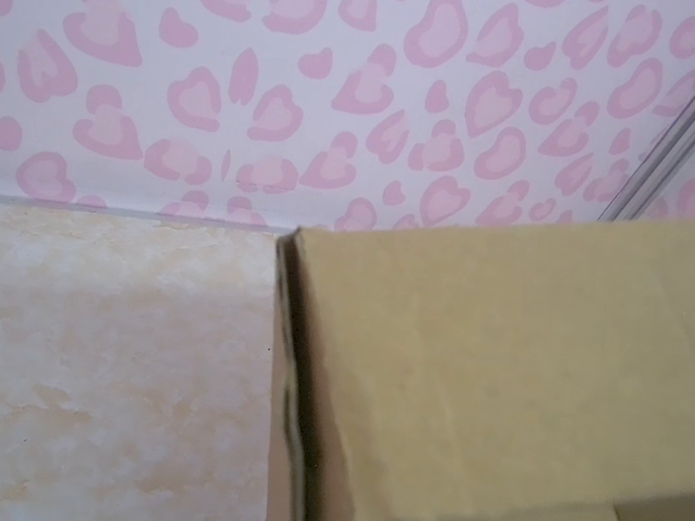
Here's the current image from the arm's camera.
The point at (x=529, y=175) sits 73 cm from the camera.
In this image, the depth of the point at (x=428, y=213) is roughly 72 cm.
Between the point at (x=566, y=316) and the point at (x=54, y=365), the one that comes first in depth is the point at (x=566, y=316).
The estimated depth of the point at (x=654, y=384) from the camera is 8 cm.
